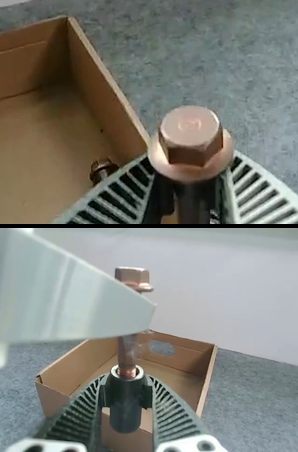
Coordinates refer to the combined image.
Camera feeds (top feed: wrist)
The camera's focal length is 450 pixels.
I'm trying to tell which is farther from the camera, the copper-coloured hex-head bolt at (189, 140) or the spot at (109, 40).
the spot at (109, 40)
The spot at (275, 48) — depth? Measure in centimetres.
44.2 centimetres
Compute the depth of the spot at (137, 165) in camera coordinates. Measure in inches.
4.7 inches
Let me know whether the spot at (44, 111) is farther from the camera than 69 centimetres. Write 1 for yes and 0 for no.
0
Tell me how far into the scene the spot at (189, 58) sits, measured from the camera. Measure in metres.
0.416 metres
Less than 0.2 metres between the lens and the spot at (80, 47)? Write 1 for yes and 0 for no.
0
